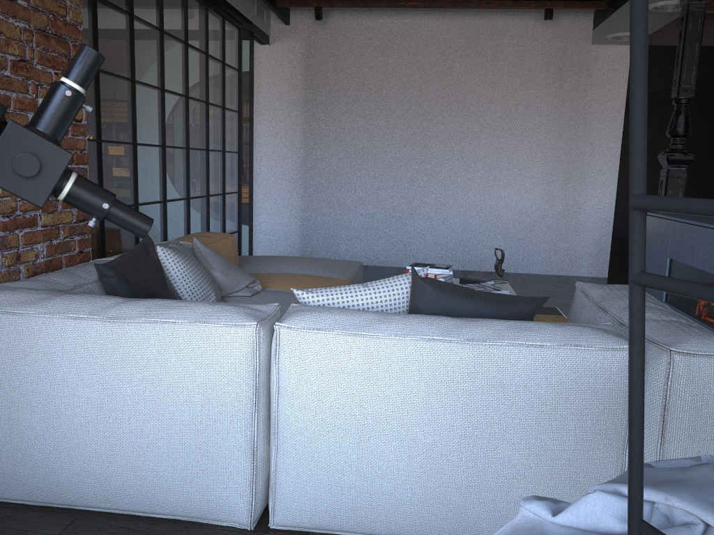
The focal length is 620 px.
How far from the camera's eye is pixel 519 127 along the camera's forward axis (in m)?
6.57

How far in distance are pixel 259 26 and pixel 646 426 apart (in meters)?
5.69

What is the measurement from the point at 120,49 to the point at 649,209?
3715 mm

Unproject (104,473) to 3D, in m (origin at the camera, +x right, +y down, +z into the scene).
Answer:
(-0.76, 0.61, 1.86)

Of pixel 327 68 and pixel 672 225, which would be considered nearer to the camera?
pixel 672 225

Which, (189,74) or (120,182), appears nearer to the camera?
(120,182)

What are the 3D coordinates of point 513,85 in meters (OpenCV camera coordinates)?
(1.65, -1.96, 6.50)

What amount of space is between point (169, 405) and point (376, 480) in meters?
0.64

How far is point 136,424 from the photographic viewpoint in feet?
5.95

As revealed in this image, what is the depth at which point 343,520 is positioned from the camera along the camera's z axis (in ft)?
5.99

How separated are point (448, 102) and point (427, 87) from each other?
0.28m

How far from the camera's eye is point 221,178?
17.8 feet

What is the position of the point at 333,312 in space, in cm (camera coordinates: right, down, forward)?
(-7, 12, 185)

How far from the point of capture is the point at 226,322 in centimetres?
180

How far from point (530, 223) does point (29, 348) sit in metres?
5.70

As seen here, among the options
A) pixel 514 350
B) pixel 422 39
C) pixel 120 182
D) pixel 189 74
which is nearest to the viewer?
pixel 514 350

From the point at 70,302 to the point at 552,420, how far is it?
147 centimetres

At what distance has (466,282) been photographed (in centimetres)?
384

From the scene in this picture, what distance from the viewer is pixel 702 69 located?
7587 millimetres

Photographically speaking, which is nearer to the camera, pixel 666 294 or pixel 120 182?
pixel 120 182

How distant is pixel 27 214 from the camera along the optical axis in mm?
2497

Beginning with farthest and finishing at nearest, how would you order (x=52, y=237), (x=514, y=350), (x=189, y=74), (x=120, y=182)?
(x=189, y=74)
(x=120, y=182)
(x=52, y=237)
(x=514, y=350)

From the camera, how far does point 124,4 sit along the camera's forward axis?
358 cm
